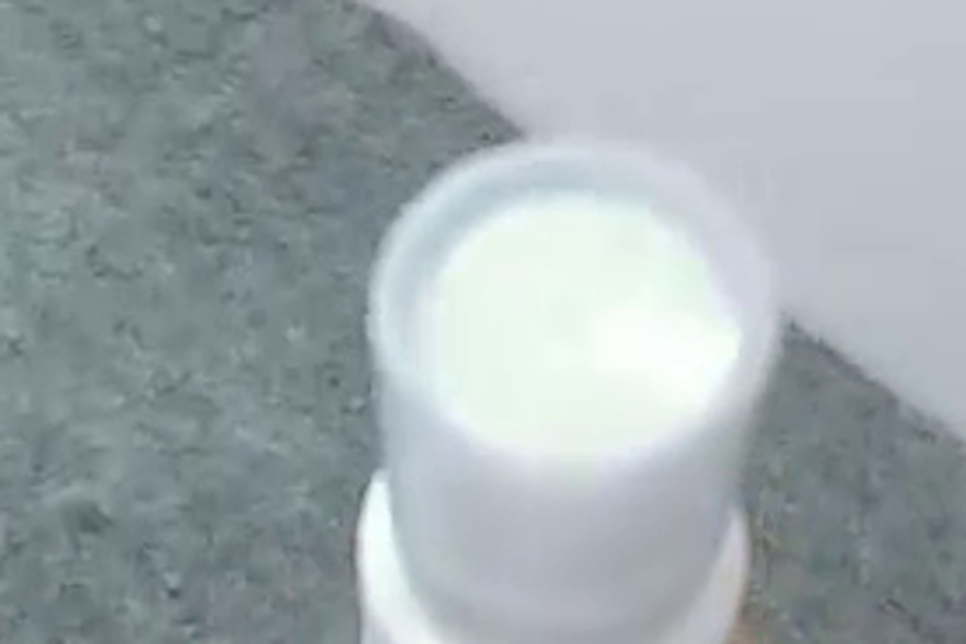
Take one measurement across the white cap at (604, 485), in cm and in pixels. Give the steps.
Real size: about 1.8 cm
Endpoints: (383, 473), (735, 493)
Apparent size = sqrt((735 - 383)^2 + (493 - 473)^2) = 353 px
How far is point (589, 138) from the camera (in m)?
0.395
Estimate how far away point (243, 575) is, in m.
0.309
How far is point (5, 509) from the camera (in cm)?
30.6
